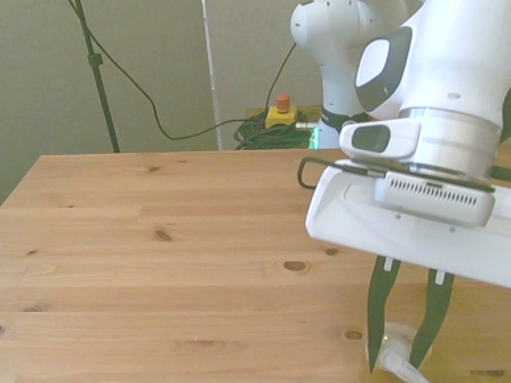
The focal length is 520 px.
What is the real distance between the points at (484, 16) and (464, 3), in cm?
1.9
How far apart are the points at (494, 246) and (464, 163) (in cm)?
7.1
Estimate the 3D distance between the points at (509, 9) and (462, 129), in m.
0.102
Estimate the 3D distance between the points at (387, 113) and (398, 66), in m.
0.059
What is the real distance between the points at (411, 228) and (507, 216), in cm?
7.5
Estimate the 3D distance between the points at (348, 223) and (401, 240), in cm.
4.7
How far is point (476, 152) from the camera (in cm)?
40.6
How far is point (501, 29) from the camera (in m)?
0.404
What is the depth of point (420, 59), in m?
0.429
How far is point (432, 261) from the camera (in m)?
0.426
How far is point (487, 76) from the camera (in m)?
0.405
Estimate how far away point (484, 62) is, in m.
0.402
